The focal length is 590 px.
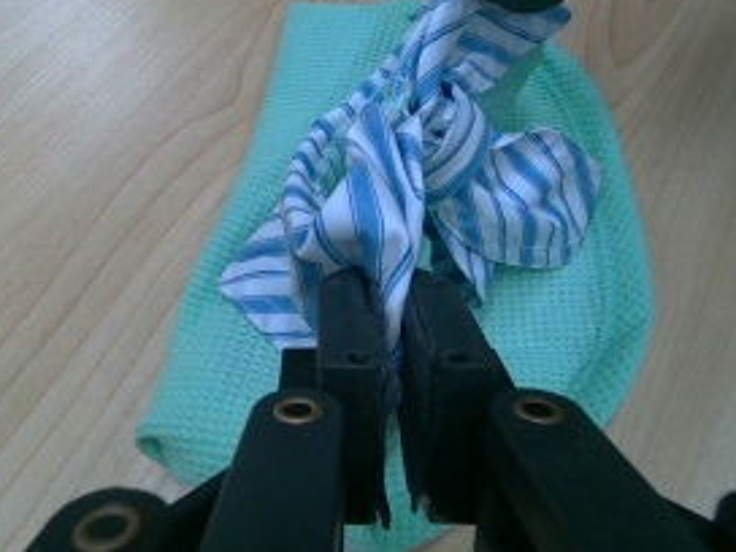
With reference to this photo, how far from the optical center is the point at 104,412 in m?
0.16

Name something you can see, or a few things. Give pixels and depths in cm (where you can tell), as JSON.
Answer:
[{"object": "green cloth", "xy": [558, 326], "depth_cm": 17.1}, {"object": "knotted striped cloth", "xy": [423, 174]}]

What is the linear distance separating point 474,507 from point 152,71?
0.653 ft

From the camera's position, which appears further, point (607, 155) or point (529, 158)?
point (607, 155)

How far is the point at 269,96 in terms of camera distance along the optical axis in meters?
0.21

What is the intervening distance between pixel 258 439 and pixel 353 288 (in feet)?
0.11

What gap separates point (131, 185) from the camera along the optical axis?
0.19 m

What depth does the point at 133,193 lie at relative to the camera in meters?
0.19

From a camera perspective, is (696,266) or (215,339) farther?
(696,266)

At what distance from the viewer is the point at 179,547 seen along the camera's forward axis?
0.06 metres

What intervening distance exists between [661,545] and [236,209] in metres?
0.15

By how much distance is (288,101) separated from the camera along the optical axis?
0.20m

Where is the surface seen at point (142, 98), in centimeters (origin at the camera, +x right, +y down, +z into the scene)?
(-8.3, -6.5, 20.9)

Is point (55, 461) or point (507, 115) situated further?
point (507, 115)

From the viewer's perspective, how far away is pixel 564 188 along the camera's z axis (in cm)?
17.1

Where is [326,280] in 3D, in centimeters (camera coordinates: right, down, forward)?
(-0.7, 0.1, 9.7)

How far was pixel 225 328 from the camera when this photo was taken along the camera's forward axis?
0.525ft

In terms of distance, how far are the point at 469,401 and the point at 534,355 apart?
0.320ft
